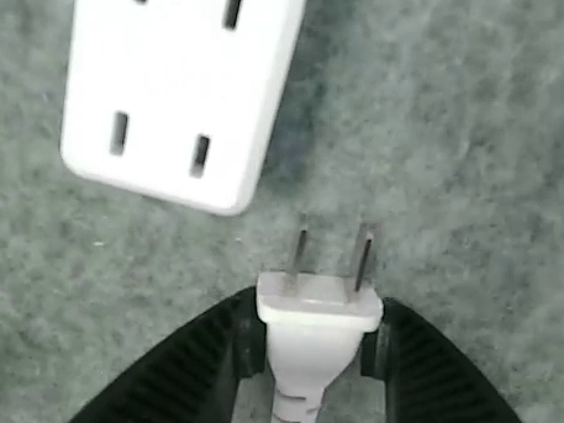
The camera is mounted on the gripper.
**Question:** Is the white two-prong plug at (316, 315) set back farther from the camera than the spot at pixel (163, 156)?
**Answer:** yes

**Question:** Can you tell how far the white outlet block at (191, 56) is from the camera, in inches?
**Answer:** 3.0 inches

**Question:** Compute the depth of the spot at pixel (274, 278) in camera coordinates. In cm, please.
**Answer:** 11.0 centimeters

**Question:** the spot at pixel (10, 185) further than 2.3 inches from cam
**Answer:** yes

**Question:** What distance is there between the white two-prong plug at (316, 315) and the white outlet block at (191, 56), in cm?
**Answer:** 5.3 centimeters

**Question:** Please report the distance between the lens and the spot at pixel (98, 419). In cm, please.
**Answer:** 8.7 centimeters

